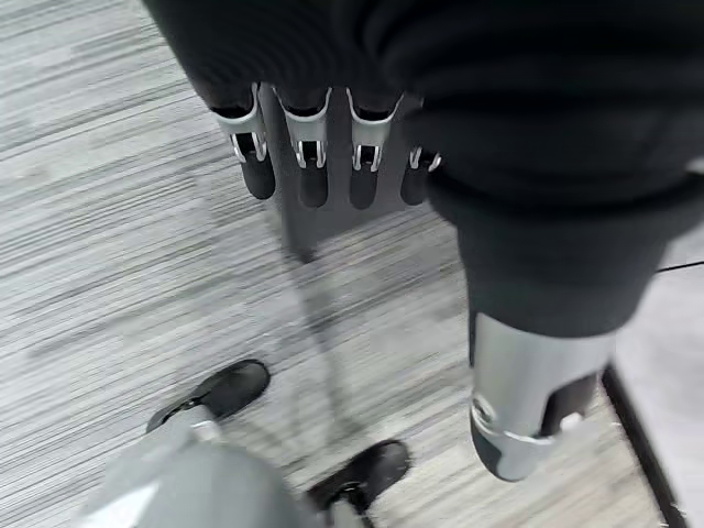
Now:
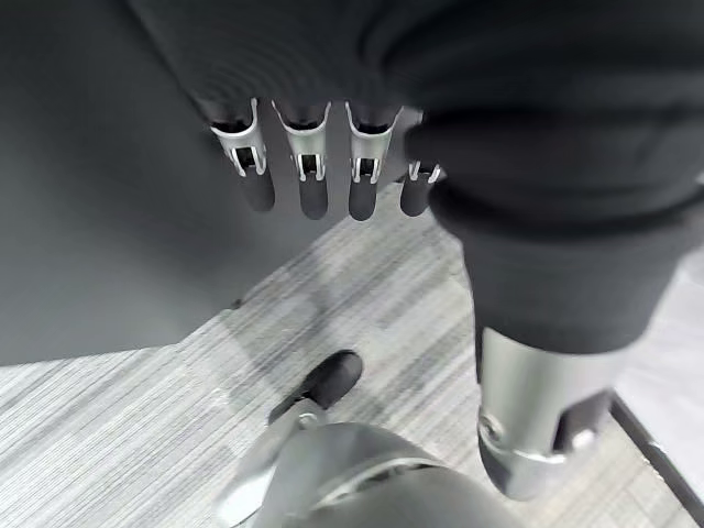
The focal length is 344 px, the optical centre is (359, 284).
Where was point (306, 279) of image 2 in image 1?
[376, 254]
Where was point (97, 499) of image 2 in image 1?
[125, 409]
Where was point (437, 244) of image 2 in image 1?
hidden
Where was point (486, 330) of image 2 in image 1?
on the gripper
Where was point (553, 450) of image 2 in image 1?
on the gripper
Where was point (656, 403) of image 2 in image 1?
[693, 463]
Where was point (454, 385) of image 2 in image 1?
hidden
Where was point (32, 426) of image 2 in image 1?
[85, 320]
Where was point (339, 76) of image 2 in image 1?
on the gripper
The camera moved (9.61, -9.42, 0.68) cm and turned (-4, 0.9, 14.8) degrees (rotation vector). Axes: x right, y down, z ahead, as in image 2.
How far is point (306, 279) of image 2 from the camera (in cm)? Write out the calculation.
In image 1: (376, 254)
Lens distortion: small
Without the rotation = (376, 254) rotated by (4, -0.9, -14.8) degrees = (359, 227)
Disparity in x = 359 − 306 = 53 px
Pixels from centre = 359 − 359 = 0 px
Depth = (focal length × move right − pixels from centre × move ahead) / disparity = (344 × 9.61 − 0 × 0.68) / 53 = (3305.84 − 0) / 53 = 3305.84 / 53 = 62.4 cm
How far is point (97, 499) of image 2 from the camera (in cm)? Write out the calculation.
In image 1: (125, 409)
Lens distortion: small
Without the rotation = (125, 409) rotated by (4, -0.9, -14.8) degrees = (160, 438)
Disparity in x = 160 − 97 = 63 px
Pixels from centre = 160 − 359 = -199 px
Depth = (focal length × move right − pixels from centre × move ahead) / disparity = (344 × 9.61 − (-199) × 0.68) / 63 = (3305.84 − (-135.32)) / 63 = 3441.16 / 63 = 54.6 cm
